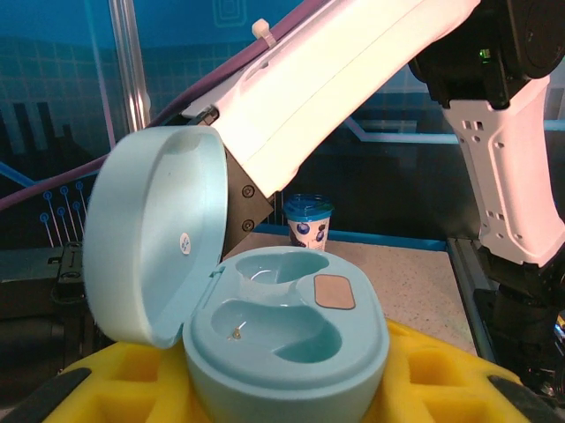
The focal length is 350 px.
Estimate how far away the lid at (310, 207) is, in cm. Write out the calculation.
True size ≈ 8.8 cm
Edges: (283, 207), (333, 207)
Size in the image = 333 − 283 = 50 px
Depth = focal length × true size / size in the image = 350 × 8.8 / 50 = 61.6 cm
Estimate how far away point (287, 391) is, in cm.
5.0
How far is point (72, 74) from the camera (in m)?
0.686
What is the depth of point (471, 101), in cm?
26.5
